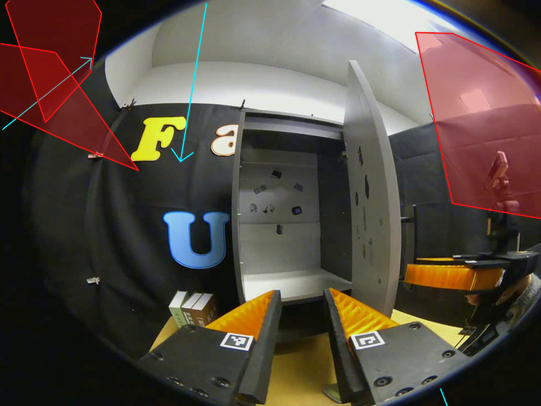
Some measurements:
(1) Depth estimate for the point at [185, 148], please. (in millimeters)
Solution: 614 mm.
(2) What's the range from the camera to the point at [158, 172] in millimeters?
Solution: 585 mm.
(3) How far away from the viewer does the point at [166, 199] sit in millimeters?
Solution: 581 mm.
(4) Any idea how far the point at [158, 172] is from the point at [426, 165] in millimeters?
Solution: 1146 mm.
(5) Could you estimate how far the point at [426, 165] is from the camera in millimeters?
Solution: 586 mm.
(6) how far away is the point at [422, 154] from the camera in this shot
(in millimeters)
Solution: 599 mm.
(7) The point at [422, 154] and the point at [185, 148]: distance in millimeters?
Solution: 1038 mm.
